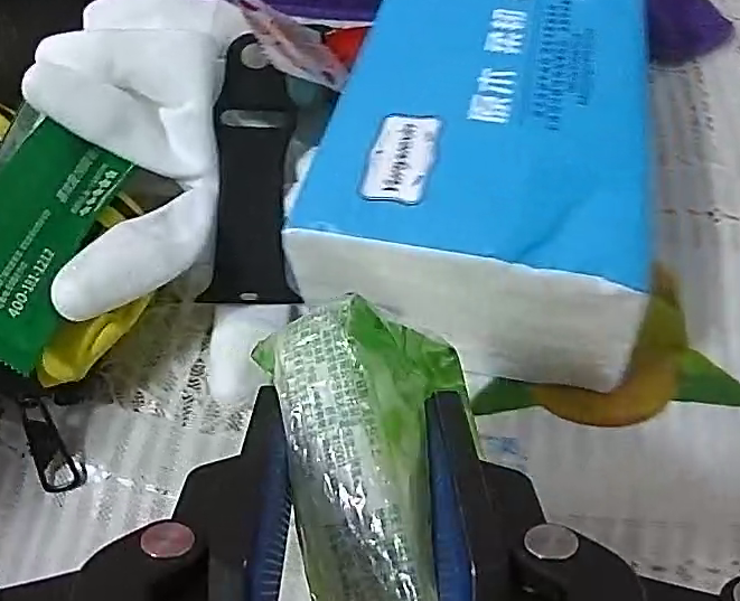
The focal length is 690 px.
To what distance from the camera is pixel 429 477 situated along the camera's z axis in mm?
106

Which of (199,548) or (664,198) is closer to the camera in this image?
(199,548)

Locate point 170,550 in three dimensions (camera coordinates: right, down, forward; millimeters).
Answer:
(-23, 30, 76)

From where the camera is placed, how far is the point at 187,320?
0.21 meters

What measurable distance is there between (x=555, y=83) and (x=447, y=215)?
53mm

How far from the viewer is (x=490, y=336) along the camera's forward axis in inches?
7.05

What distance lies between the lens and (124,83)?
0.681ft

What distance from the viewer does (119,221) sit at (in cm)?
20.3

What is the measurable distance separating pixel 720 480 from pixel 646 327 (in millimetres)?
53

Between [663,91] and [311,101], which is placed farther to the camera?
[663,91]

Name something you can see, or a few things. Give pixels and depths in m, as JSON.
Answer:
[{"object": "black watch strap", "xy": [251, 190], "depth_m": 0.217}, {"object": "small green tissue pack", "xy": [380, 515], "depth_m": 0.102}, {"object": "white glove", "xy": [144, 112], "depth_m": 0.210}]

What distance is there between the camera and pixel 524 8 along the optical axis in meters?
0.19

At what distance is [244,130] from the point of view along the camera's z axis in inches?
8.57

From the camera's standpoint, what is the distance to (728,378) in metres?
0.19

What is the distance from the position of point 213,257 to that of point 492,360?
0.295 ft

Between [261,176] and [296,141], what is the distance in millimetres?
17

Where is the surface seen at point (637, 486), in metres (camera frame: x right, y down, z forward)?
(0.073, 0.052, 0.174)

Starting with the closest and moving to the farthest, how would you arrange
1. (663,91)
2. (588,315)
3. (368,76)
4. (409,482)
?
(409,482), (588,315), (368,76), (663,91)
